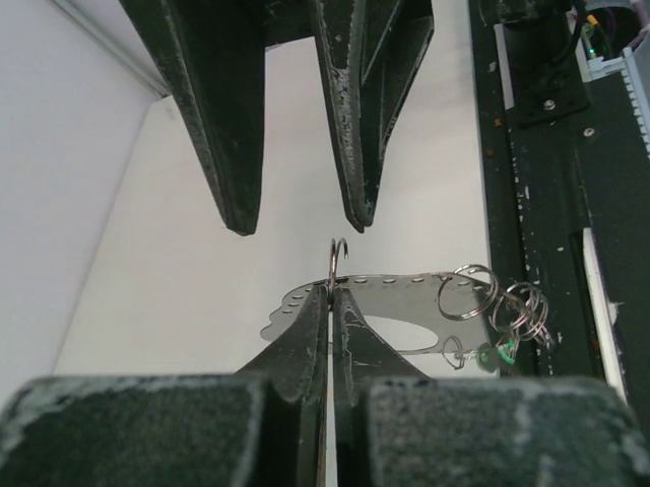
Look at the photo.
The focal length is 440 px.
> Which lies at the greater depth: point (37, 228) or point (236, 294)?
Point (37, 228) is more distant.
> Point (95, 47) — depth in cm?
Approximately 90.3 cm.
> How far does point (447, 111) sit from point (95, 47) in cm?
roughly 75.6 cm
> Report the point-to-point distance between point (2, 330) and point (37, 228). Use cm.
It comes to 17.3 cm.
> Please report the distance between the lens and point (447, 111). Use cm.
I'd estimate 54.9 cm.
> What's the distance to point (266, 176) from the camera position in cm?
About 67.2 cm.
